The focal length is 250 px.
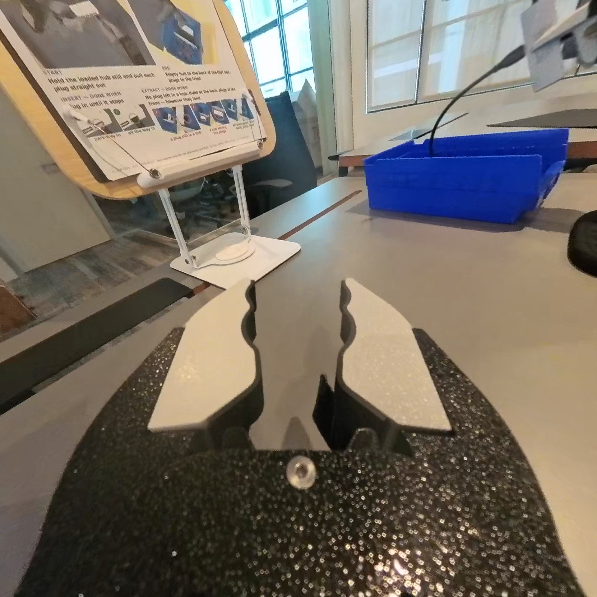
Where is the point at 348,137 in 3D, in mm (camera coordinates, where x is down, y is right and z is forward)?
(-2533, 786, 3943)

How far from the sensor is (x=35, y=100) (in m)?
0.247

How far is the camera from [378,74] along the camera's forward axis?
3458 mm

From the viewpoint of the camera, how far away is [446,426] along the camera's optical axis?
0.202ft

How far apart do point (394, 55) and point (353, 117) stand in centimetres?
83.0

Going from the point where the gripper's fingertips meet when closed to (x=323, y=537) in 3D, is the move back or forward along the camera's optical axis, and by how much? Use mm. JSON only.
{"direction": "back", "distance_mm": 102}

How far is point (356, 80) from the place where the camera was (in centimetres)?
360.6

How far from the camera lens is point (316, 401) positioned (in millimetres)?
212

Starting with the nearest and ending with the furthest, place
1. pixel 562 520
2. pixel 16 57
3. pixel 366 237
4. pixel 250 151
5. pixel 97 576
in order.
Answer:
1. pixel 97 576
2. pixel 562 520
3. pixel 16 57
4. pixel 250 151
5. pixel 366 237

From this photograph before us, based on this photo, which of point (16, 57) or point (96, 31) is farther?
point (96, 31)

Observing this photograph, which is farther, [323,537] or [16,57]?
[16,57]

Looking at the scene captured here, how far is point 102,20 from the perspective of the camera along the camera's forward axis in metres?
0.283

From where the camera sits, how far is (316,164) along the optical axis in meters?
4.130

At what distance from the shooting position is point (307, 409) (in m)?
0.207

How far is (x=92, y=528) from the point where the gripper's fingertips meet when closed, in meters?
0.117

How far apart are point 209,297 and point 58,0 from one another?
345 millimetres

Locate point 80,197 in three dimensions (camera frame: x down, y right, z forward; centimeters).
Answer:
(-115.0, -247.9, 284.6)

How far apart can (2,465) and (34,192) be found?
11.904 ft

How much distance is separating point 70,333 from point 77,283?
8.224ft

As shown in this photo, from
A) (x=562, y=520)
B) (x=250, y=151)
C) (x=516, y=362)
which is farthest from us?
(x=250, y=151)

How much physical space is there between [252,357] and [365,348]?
37mm

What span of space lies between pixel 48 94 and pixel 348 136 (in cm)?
448.2

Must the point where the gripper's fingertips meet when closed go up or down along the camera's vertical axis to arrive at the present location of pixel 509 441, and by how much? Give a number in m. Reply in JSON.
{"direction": "down", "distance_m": 0.043}

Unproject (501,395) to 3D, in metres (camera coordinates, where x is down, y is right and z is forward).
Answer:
(0.074, 0.155, 0.191)

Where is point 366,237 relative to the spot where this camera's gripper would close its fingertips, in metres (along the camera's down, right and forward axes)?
(-0.101, 0.122, 0.310)

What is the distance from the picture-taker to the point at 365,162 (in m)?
0.515

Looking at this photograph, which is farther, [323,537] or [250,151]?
[250,151]
